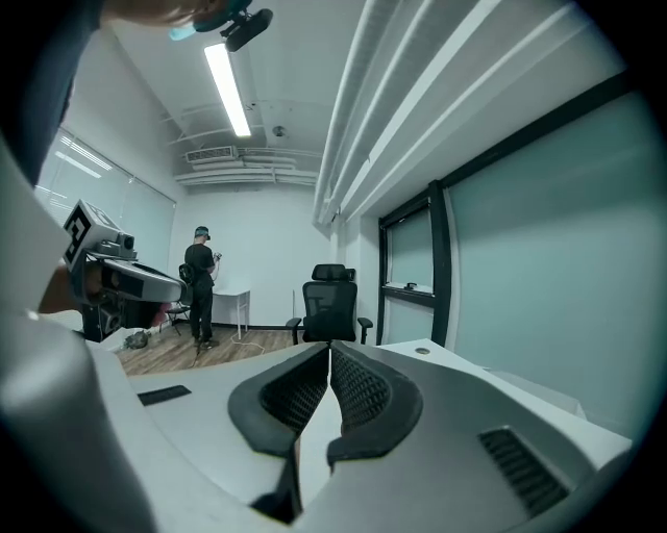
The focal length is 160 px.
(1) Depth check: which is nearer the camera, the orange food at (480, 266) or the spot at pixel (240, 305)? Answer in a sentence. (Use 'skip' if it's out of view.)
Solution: skip
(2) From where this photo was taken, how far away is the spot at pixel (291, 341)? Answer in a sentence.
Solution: Looking through the camera, the spot at pixel (291, 341) is about 2.26 meters away.
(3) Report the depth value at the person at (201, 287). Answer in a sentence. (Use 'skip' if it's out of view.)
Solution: Seen from the camera, the person at (201, 287) lies at a depth of 1.68 meters.
